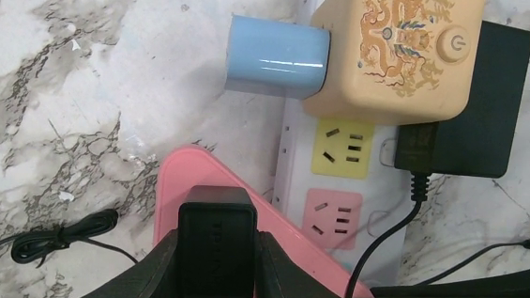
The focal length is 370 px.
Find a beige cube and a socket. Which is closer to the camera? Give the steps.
Beige cube: pixel (401, 21), depth ~ 14.0 cm
Socket: pixel (343, 141), depth ~ 20.6 cm
Comparison: 14.0 < 20.6
Closer to the camera: beige cube
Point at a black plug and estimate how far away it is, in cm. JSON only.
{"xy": [216, 215], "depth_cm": 12.4}
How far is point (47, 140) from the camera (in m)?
0.21
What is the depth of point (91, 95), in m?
0.21
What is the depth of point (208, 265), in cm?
12.6
